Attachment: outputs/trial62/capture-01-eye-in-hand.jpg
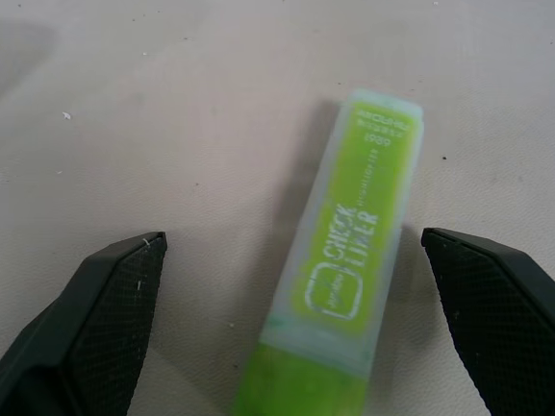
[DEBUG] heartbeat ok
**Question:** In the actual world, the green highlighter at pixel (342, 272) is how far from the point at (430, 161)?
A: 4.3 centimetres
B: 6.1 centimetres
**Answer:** B

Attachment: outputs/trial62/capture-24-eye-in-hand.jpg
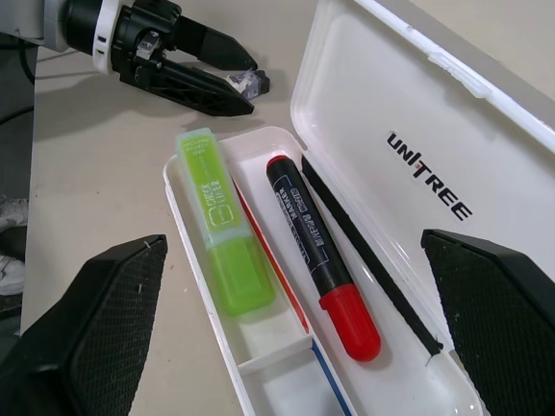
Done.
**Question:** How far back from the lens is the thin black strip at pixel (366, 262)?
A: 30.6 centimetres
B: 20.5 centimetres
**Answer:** B

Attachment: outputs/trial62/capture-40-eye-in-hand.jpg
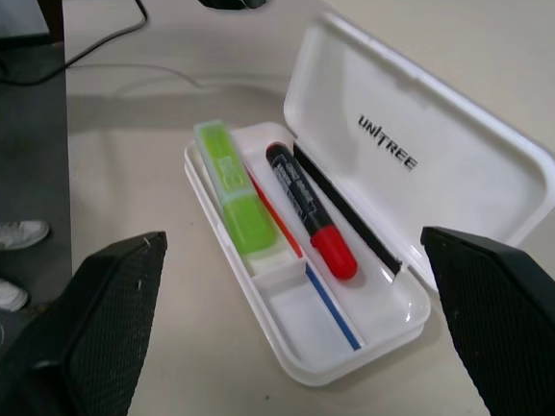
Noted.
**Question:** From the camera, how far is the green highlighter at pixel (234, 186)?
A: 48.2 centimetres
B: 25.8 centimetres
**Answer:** B

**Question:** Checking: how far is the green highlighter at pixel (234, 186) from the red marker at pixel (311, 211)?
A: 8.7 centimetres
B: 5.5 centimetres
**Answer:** B

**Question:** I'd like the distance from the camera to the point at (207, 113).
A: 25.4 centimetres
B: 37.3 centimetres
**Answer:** B

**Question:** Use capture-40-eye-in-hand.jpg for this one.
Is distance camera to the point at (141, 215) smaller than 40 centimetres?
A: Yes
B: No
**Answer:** A

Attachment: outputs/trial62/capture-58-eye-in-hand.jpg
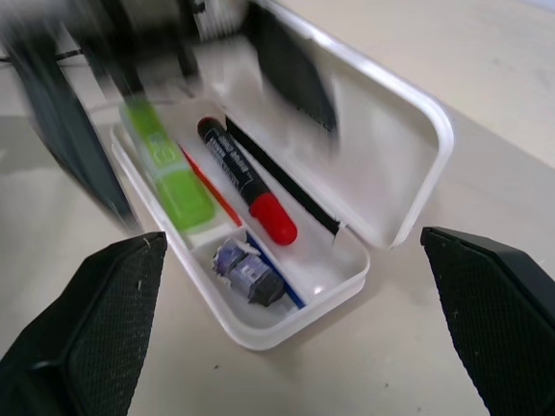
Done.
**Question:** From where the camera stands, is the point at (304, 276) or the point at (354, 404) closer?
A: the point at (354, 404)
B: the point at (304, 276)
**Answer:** A

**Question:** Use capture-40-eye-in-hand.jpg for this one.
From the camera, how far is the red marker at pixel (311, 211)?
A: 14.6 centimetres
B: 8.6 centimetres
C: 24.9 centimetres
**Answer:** C

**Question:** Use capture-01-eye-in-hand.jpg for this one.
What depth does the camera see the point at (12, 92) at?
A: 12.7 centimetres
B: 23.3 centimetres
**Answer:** A

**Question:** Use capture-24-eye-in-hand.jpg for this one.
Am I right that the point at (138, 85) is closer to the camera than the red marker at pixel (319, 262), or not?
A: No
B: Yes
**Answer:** A

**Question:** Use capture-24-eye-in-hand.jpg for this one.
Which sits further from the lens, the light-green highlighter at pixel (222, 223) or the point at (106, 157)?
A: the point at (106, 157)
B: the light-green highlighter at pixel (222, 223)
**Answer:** A

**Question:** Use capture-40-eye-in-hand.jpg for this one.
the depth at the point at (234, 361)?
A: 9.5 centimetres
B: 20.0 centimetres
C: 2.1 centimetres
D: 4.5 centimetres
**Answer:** B

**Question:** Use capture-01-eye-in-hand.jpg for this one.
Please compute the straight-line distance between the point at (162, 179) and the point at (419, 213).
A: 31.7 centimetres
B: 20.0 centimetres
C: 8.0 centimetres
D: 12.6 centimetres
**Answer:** C

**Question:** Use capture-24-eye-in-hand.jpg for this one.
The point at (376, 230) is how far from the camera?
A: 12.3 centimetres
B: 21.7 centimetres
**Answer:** B

